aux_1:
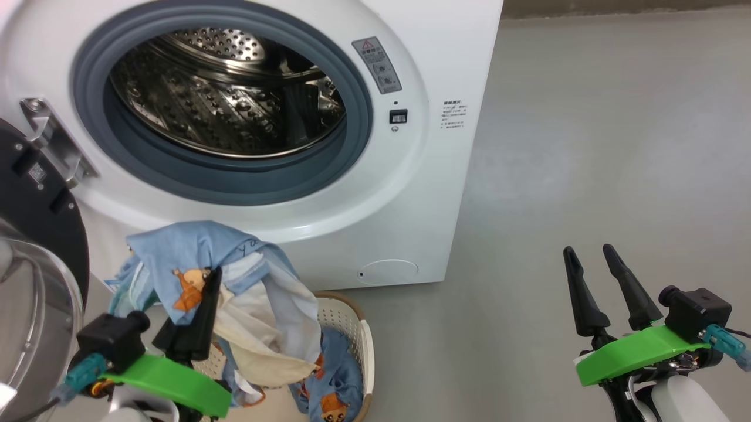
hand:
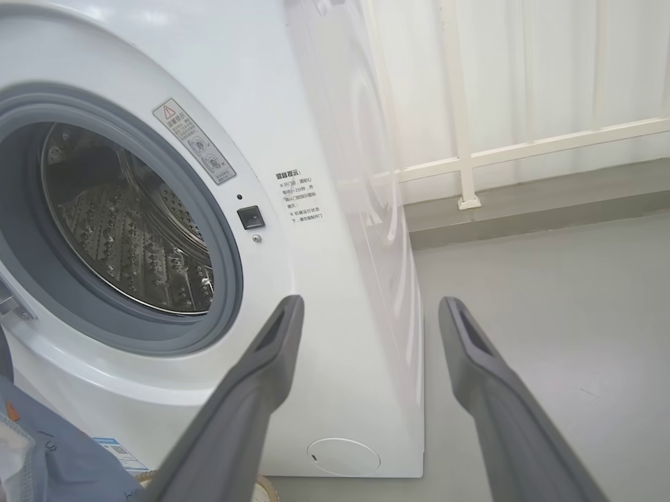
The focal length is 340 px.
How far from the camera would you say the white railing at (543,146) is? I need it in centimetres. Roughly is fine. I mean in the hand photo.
92
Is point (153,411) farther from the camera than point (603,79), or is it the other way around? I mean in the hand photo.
point (603,79)
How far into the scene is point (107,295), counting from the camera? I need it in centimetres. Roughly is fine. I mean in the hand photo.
53
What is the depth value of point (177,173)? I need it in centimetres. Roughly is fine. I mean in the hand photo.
33
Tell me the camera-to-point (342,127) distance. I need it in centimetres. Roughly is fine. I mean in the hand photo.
32
